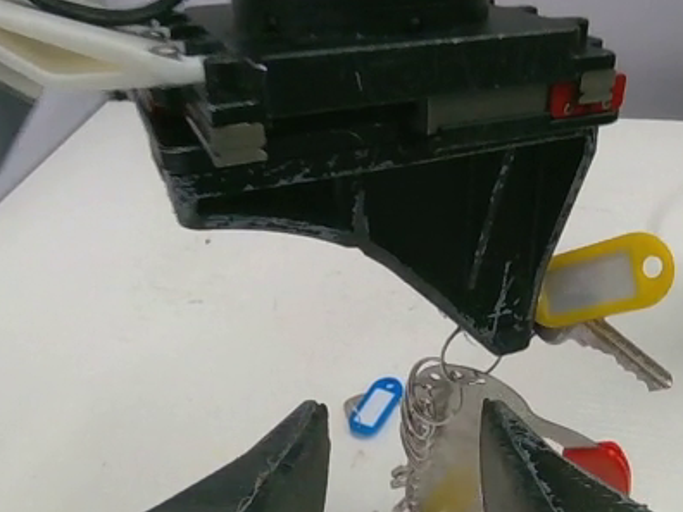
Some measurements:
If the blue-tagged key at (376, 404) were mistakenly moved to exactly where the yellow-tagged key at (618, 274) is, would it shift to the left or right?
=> right
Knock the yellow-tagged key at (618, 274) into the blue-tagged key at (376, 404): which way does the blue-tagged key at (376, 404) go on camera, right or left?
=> left
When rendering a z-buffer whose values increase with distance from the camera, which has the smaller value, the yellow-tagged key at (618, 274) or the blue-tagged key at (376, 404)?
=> the yellow-tagged key
